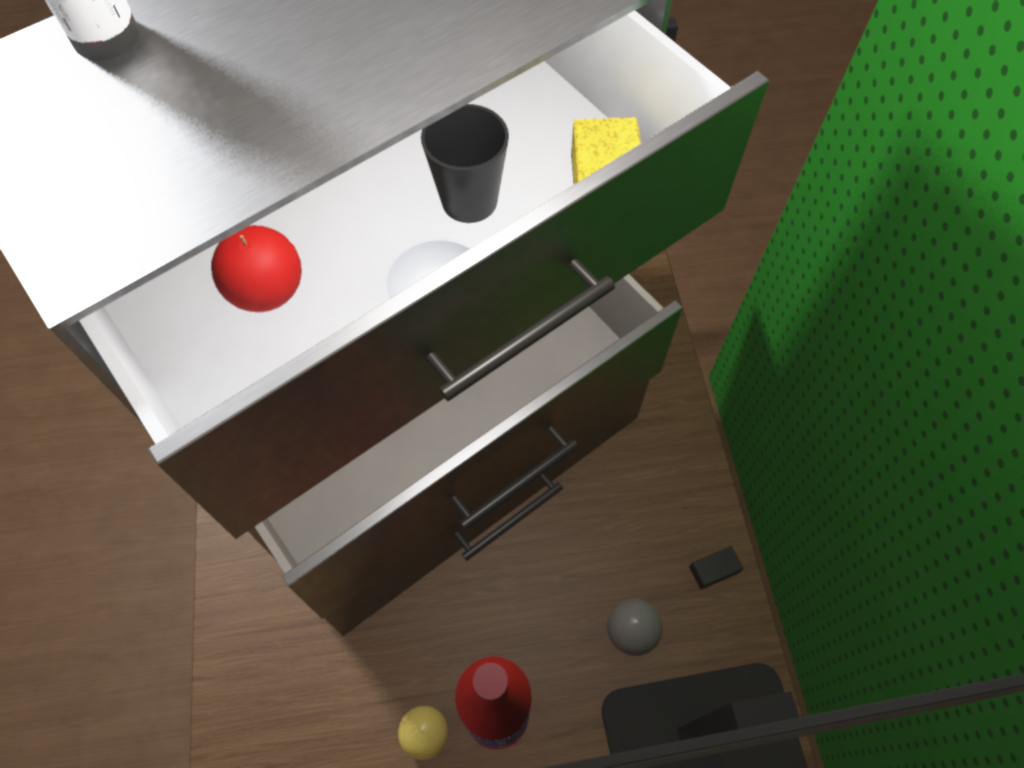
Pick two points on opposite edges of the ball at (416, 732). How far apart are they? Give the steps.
Physical size ≈ 5.5 cm
Opposite edges: (398, 732), (447, 732)
Size in pixels = 447 − 398 = 49 px
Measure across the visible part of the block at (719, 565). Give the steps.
Physical size ≈ 6.2 cm
Opposite edges: (694, 577), (738, 558)
Size in pixels = √((738 − 694)² + (577 − 558)²) = 48 px
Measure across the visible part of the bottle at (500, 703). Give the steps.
Physical size ≈ 7.3 cm
Opposite edges: (455, 703), (530, 703)
Size in pixels = 530 − 455 = 75 px
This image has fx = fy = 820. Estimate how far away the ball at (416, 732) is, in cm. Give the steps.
Distance from the camera = focal length × physical size ÷ size in pixels = 820 × 5.5 ÷ 49 = 92.0 cm
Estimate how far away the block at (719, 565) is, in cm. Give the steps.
Distance from the camera = focal length × physical size ÷ size in pixels = 820 × 6.2 ÷ 48 = 105.9 cm
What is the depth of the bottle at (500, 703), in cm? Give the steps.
Distance from the camera = focal length × physical size ÷ size in pixels = 820 × 7.3 ÷ 75 = 79.8 cm
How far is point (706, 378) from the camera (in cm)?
186.3
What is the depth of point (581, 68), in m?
0.756
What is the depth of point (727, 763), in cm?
94.0
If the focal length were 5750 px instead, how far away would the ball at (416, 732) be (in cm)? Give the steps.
Distance from the camera = focal length × physical size ÷ size in pixels = 5750 × 5.5 ÷ 49 = 645.4 cm
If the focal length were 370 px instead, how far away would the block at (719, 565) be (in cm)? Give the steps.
Distance from the camera = focal length × physical size ÷ size in pixels = 370 × 6.2 ÷ 48 = 47.8 cm
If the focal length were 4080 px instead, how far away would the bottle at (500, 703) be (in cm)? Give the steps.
Distance from the camera = focal length × physical size ÷ size in pixels = 4080 × 7.3 ÷ 75 = 397.1 cm
